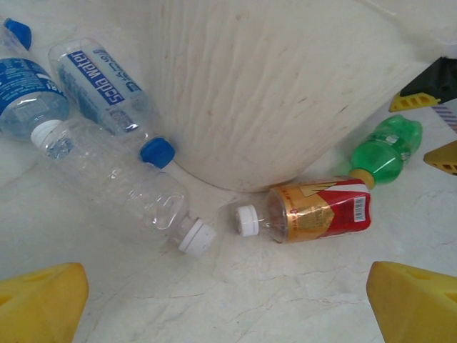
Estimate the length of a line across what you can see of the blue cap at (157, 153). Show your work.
Physical span ≈ 2.9 cm
Endpoints: (146, 143), (168, 164)
Span in pixels = √((168 - 146)² + (164 - 143)²) = 30 px
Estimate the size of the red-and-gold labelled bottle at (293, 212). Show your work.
Physical span ≈ 13.1 cm
Endpoints: (237, 221), (369, 201)
Span in pixels = √((369 - 237)² + (221 - 201)²) = 134 px
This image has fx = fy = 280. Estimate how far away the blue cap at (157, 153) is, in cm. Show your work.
Depth = focal length × physical span / span in pixels = 280 × 2.9 / 30 = 27.1 cm
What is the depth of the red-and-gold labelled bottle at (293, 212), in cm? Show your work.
Depth = focal length × physical span / span in pixels = 280 × 13.1 / 134 = 27.4 cm
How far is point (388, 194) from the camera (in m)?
0.384
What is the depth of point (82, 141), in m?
0.234
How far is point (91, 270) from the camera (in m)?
0.237
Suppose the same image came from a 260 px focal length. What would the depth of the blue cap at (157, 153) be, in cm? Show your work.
Depth = focal length × physical span / span in pixels = 260 × 2.9 / 30 = 25.1 cm
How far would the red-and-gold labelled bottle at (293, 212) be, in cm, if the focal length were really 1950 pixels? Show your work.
Depth = focal length × physical span / span in pixels = 1950 × 13.1 / 134 = 190.6 cm
